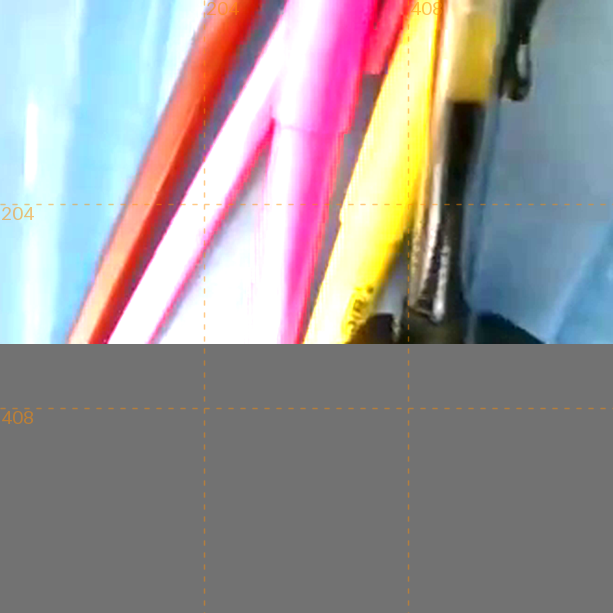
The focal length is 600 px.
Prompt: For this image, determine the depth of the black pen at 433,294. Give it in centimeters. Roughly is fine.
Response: about 9 cm

